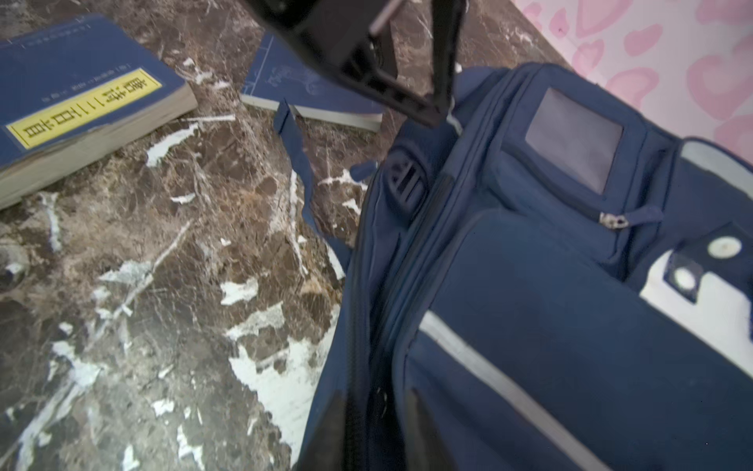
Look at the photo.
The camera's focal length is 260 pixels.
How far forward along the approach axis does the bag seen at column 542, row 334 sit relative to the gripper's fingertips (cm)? 4.3 cm
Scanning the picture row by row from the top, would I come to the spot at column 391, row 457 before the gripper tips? No
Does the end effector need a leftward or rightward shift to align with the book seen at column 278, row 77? Left
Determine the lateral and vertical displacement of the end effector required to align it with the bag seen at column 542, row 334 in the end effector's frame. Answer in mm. 93 mm to the right; 22 mm down
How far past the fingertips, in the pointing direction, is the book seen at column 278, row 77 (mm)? 225 mm
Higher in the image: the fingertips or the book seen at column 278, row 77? The book seen at column 278, row 77
